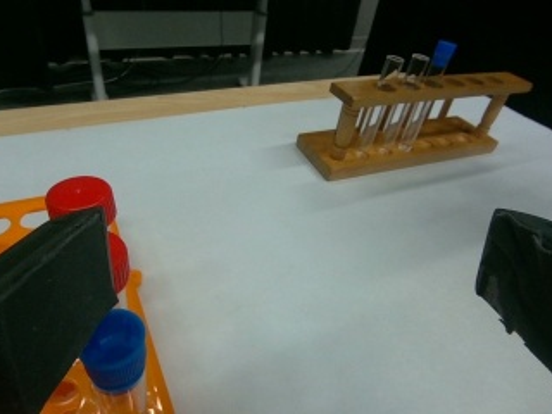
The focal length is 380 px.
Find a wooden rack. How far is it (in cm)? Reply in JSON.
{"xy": [451, 140], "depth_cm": 42.9}
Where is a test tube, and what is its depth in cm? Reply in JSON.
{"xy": [373, 116], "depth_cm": 37.4}
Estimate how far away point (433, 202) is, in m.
0.358
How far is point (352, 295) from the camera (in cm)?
26.1
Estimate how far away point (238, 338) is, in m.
0.226
